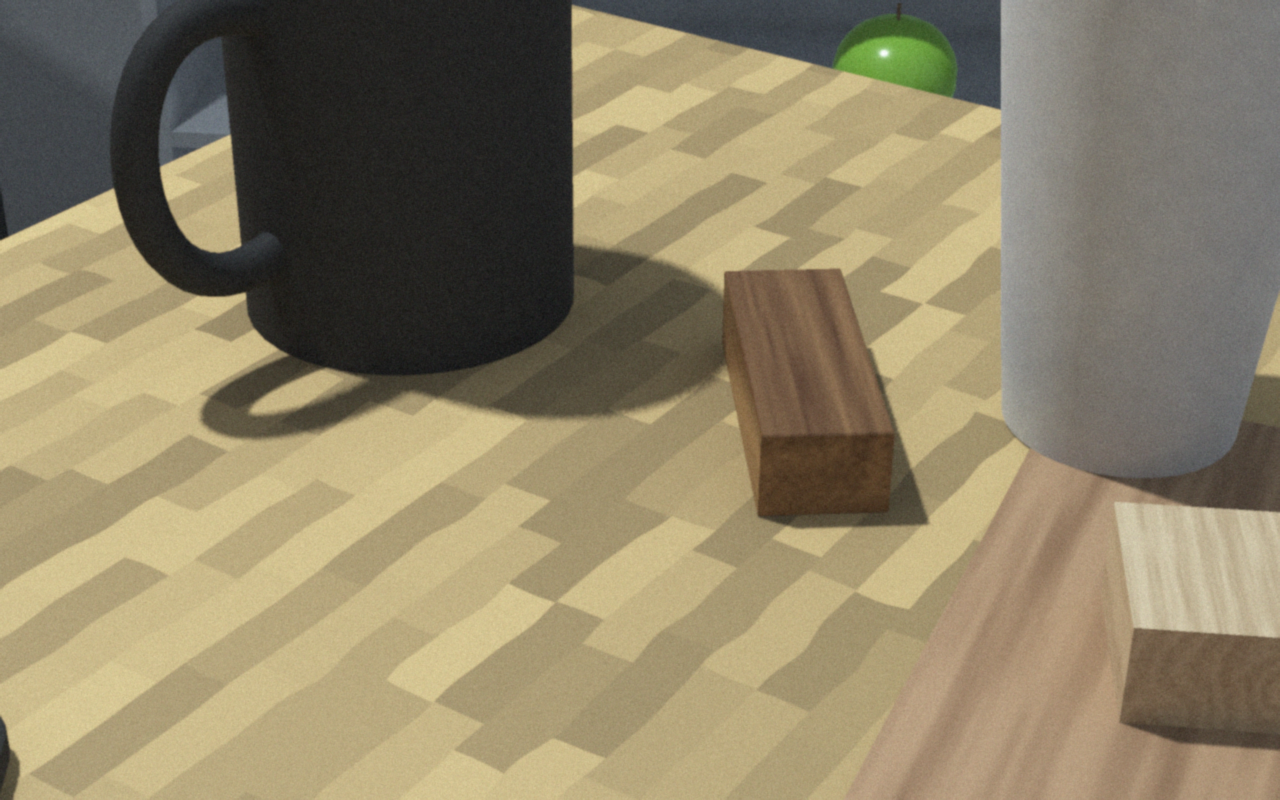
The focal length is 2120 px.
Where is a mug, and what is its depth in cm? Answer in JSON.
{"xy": [372, 174], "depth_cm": 45.1}
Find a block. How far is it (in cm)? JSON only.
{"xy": [805, 394], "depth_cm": 43.2}
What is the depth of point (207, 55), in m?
1.369
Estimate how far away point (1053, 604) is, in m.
0.401
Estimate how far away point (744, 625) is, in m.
0.396
